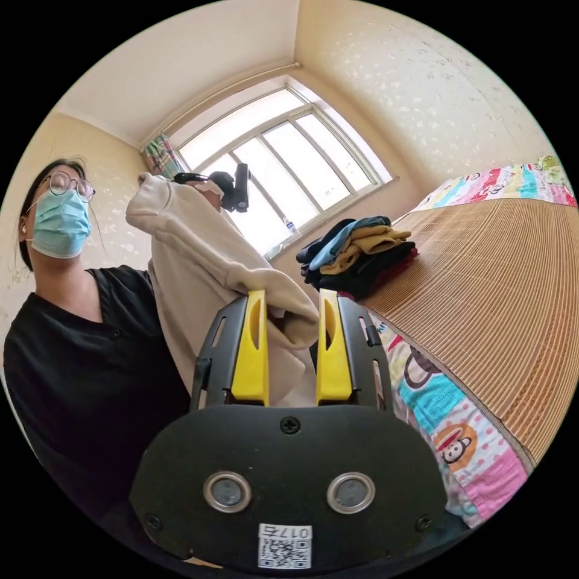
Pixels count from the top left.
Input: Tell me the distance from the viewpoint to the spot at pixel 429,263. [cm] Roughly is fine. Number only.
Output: 50
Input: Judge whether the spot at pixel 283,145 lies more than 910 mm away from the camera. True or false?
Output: true
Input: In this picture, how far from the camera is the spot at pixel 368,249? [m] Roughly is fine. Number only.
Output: 0.54
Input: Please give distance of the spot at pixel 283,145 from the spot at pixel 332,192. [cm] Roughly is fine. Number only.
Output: 89
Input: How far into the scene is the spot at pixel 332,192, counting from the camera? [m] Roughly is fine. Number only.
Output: 1.81
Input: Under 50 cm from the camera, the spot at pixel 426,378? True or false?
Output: true
